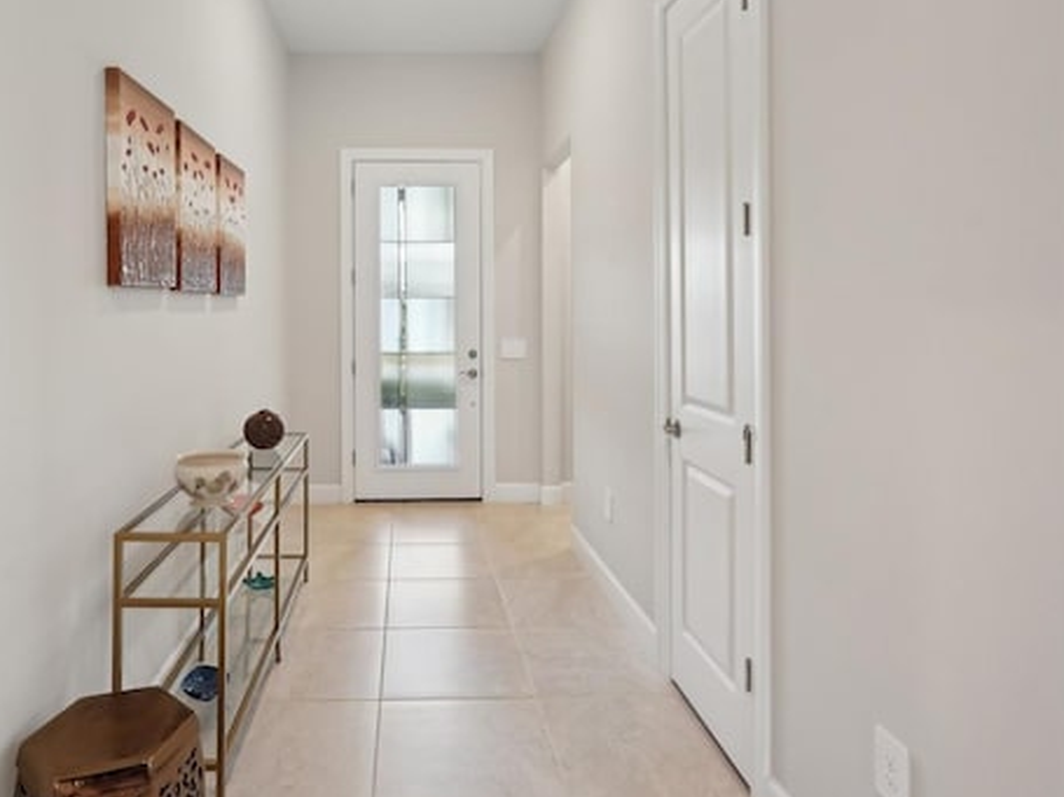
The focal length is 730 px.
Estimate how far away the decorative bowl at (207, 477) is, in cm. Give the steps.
Edges: (174, 477), (248, 477)
Physical size ≈ 20.6 cm
Size in the image = 248 − 174 = 74 px
Depth = focal length × physical size / size in the image = 730 × 20.6 / 74 = 203.2 cm
